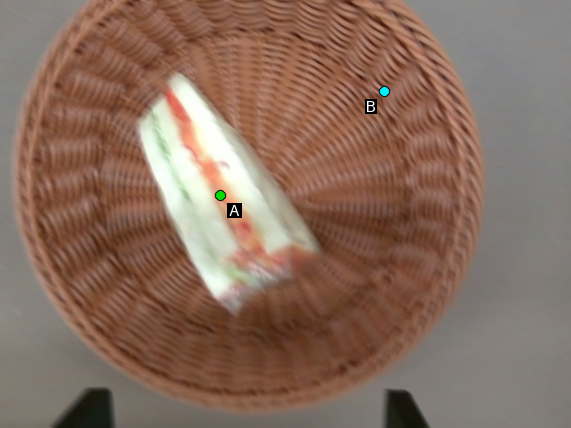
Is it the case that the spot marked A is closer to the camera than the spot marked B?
yes
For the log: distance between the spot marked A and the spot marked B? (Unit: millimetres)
143 mm
